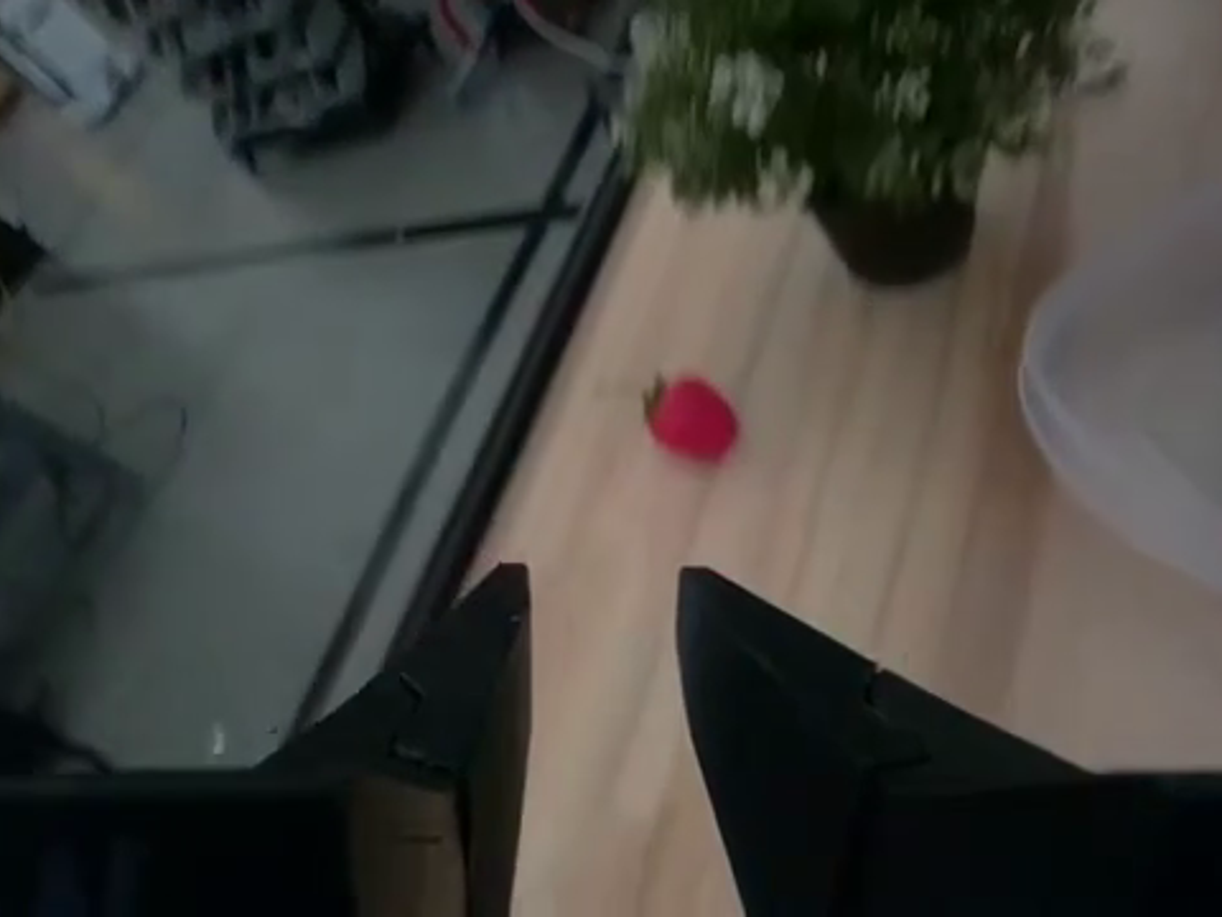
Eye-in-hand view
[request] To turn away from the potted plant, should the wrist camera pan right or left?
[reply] left
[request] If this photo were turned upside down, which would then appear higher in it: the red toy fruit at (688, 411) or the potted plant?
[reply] the red toy fruit
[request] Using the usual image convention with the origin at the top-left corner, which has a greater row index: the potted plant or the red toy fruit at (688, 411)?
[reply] the red toy fruit
